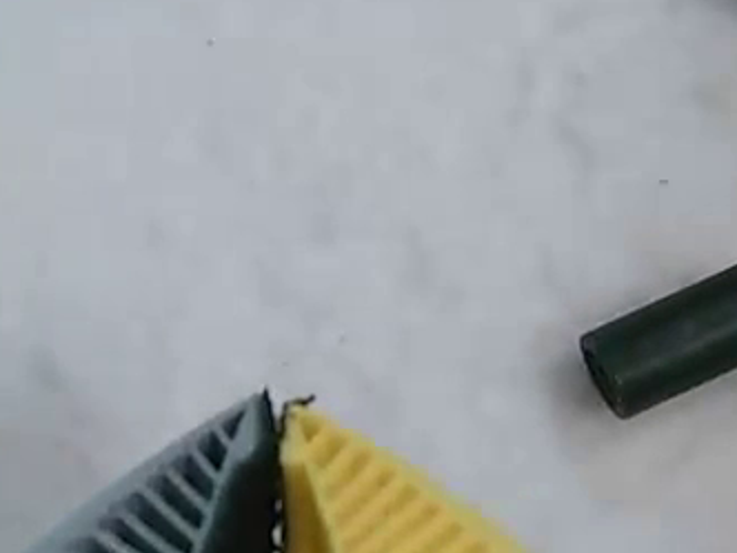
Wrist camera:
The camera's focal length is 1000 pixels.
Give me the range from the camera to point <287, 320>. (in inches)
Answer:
8.3 in
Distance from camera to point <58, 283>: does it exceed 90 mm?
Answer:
Yes
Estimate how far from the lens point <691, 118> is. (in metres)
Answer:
0.214 m
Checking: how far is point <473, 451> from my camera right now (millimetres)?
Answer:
198 mm
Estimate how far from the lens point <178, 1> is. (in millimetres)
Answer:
235 mm
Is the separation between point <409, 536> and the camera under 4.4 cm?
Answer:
No
